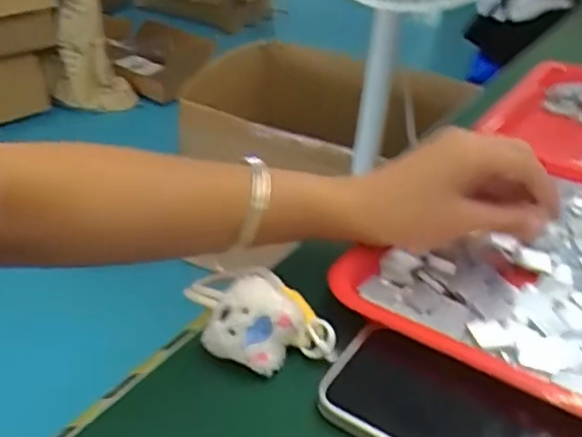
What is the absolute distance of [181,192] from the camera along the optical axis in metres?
0.360

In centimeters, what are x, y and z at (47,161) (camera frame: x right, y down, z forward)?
(-12.8, -3.0, 32.7)

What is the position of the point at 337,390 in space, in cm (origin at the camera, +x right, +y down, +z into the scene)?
(2.5, 9.2, 33.2)

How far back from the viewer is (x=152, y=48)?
5.632 ft

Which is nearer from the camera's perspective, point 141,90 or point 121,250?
point 121,250

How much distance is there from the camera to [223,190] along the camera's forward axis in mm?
369

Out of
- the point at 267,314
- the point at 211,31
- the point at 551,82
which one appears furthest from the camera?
the point at 211,31

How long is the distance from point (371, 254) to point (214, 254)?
0.101 meters

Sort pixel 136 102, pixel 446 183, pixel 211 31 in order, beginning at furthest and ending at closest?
1. pixel 211 31
2. pixel 136 102
3. pixel 446 183

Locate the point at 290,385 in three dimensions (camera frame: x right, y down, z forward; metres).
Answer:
(0.000, 0.092, 0.343)

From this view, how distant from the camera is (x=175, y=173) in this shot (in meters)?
0.352

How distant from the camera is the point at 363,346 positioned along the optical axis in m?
0.357

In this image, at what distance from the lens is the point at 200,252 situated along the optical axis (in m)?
0.394

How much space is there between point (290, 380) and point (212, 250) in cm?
9.9

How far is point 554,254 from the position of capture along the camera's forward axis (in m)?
0.432

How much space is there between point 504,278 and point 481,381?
9.4cm

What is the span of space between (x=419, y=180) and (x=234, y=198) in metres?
0.113

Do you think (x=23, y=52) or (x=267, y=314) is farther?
(x=23, y=52)

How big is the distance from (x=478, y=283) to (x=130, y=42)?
4.901ft

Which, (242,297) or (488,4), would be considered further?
(488,4)

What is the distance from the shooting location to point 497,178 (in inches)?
15.04

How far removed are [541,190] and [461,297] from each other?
0.084 meters

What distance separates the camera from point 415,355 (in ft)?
1.177
